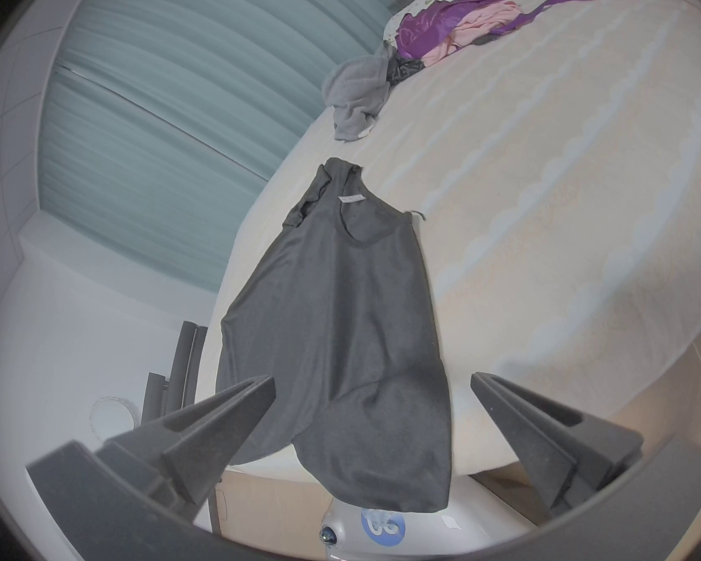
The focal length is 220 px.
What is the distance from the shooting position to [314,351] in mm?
231

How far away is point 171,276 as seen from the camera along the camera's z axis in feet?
7.04

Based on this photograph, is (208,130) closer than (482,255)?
No

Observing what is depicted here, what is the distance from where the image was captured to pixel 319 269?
0.29 m

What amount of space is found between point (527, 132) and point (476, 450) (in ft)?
0.80

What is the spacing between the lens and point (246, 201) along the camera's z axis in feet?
5.49

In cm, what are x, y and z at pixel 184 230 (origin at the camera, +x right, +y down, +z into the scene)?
(-158.1, -45.9, 174.3)

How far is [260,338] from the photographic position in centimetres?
36.5

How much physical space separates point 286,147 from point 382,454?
1.76 metres

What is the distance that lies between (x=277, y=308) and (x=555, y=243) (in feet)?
1.18

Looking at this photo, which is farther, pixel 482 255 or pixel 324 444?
pixel 324 444

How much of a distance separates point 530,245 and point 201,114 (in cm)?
188.0

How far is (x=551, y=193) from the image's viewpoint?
10.2 centimetres

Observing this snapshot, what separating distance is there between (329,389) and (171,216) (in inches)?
88.55

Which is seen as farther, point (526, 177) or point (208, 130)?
point (208, 130)

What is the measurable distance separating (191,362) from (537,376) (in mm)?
2612

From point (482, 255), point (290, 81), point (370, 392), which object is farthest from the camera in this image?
point (290, 81)

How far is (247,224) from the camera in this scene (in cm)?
118.0

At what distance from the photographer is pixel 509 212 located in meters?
0.12

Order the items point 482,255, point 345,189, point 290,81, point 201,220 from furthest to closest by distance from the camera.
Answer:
point 201,220 → point 290,81 → point 345,189 → point 482,255

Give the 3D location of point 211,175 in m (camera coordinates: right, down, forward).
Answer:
(-1.113, -0.809, 1.435)

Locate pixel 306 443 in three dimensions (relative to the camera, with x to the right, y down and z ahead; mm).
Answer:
(-47, 163, 186)

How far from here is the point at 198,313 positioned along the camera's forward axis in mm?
2190
